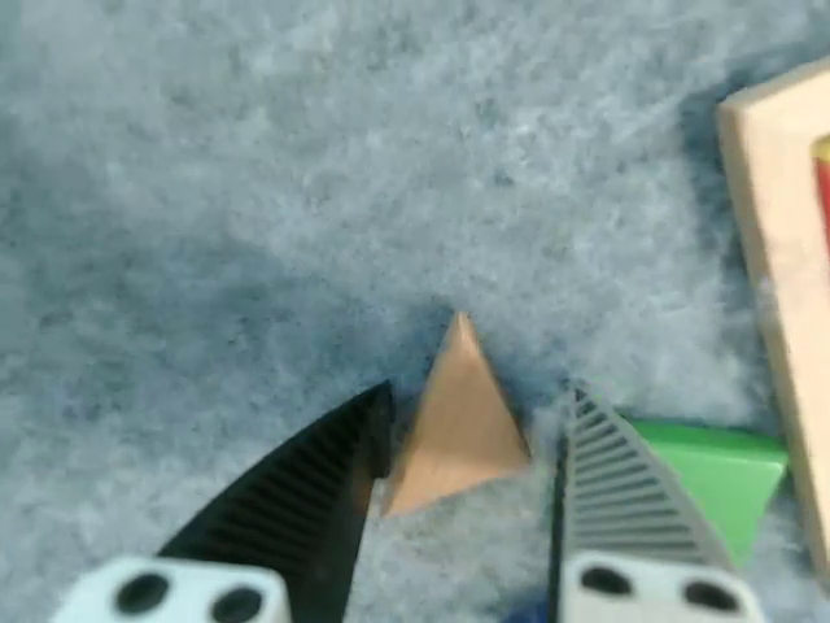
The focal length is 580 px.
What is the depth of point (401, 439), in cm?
12.2
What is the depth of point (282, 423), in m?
0.124
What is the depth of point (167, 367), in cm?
11.8
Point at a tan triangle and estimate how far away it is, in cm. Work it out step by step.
Location: (464, 441)
Opposite edges: (418, 411), (528, 453)
Span in pixels = sqrt((528 - 418)**2 + (453 - 411)**2) = 118 px
Physical span ~ 2.3 cm
Depth = focal length * physical span / span in pixels = 580 * 2.3 / 118 = 11.3 cm
